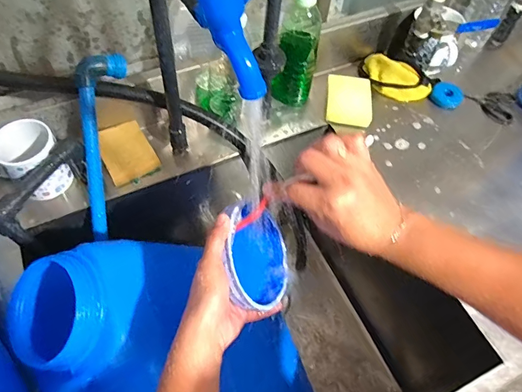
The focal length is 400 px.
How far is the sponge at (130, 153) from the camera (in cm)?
63.4
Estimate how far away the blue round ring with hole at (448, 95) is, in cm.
74.5
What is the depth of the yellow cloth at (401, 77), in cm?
75.3
